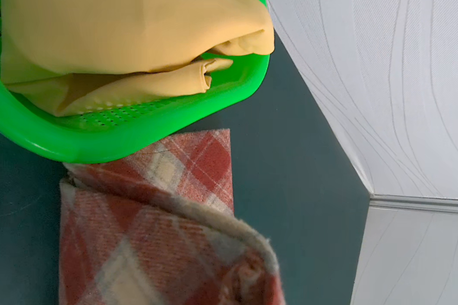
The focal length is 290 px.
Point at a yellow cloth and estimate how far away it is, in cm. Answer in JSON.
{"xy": [114, 10], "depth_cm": 21.0}
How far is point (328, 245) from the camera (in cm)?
64.7
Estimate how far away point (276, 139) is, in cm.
48.5
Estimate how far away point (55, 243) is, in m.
0.249
